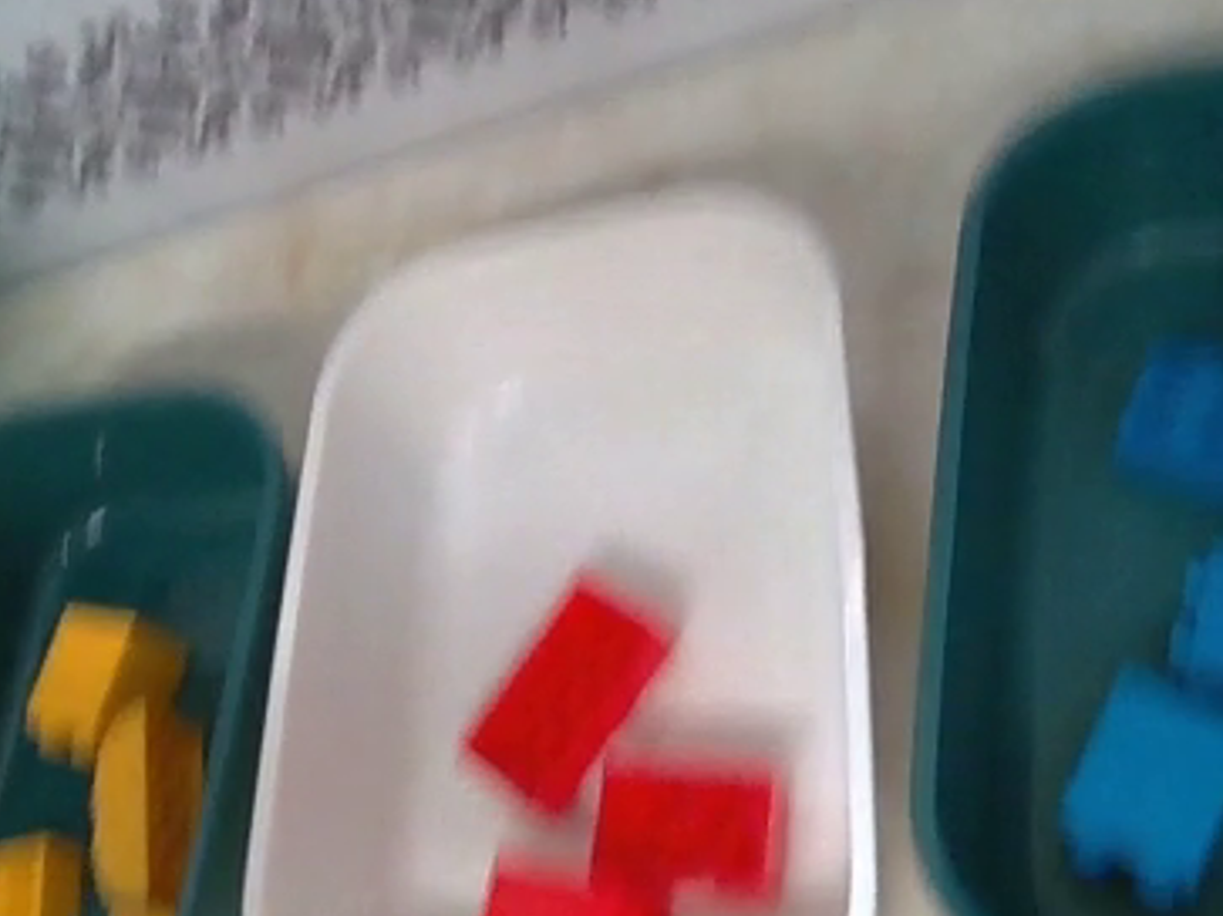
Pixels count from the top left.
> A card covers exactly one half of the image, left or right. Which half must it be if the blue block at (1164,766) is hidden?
right
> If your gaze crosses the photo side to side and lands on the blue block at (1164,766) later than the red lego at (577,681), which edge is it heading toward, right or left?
right
